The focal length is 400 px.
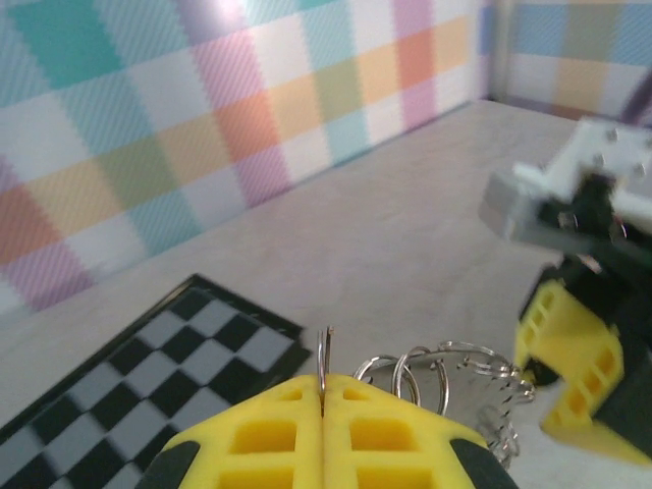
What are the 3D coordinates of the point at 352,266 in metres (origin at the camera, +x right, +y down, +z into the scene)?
(0.042, 0.026, 0.510)

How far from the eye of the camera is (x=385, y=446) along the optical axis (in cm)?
7.3

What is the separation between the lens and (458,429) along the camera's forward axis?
6.6cm

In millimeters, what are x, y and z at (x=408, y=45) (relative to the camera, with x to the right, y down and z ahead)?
(158, -361, 716)

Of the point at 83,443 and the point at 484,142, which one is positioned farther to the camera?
the point at 484,142

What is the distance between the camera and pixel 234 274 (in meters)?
0.54

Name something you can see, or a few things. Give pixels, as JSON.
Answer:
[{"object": "keyring", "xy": [487, 359]}]

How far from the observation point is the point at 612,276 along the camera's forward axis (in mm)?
196

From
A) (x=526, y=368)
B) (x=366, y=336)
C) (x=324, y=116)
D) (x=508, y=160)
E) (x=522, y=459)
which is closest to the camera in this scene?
(x=526, y=368)

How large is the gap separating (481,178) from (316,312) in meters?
0.34

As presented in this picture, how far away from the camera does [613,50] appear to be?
2.189 ft

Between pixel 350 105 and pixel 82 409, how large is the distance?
0.59m

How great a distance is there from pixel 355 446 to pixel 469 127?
77.8 cm

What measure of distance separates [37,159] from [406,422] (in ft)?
1.91

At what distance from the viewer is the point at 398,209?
0.59 m

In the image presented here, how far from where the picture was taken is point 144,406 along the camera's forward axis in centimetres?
35.7

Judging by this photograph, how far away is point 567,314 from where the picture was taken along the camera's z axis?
206 mm

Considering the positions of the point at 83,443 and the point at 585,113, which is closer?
the point at 83,443
